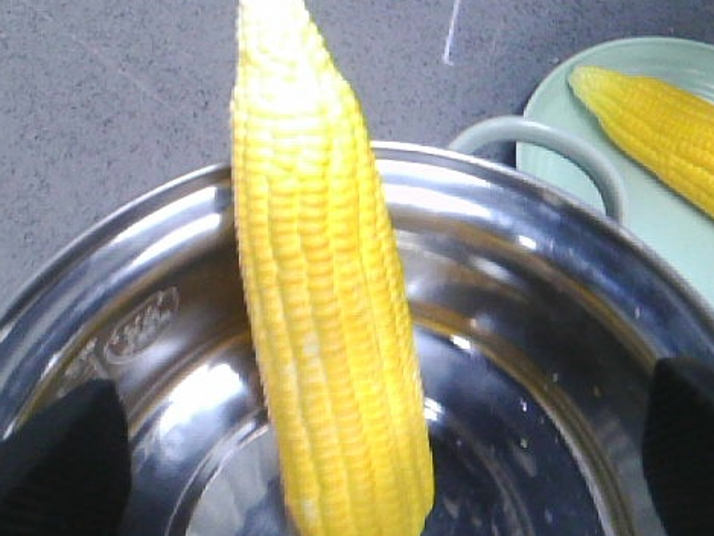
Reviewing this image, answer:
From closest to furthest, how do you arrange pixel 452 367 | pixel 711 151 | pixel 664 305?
pixel 664 305 → pixel 452 367 → pixel 711 151

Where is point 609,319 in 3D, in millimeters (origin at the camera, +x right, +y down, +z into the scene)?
(83, 17, 245)

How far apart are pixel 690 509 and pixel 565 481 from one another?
0.188 metres

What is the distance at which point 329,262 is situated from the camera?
0.692ft

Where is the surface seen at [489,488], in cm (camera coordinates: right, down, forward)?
(5.0, 8.4, 29.0)

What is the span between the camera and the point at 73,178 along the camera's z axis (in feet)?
1.283

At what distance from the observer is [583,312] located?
251mm

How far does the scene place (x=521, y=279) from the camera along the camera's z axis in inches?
10.24

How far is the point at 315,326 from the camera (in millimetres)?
215

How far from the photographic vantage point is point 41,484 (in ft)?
0.302

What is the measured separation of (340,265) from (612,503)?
13.2 centimetres

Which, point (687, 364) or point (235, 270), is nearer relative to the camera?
point (687, 364)

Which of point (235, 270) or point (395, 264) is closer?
point (395, 264)

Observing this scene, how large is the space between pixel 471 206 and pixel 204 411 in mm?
125

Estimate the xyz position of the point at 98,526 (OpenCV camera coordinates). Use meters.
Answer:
(-0.037, 0.037, 0.111)

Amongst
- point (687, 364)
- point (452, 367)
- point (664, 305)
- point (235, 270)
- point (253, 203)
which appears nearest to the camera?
point (687, 364)

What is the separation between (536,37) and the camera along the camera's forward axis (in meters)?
0.461

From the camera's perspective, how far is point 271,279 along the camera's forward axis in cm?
21.3

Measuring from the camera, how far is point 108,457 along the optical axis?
11.3 cm

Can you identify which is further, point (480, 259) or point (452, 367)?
point (452, 367)

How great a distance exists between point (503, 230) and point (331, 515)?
0.107 meters

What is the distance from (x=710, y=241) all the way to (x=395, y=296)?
24.5 cm

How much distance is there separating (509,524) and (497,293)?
0.286 feet
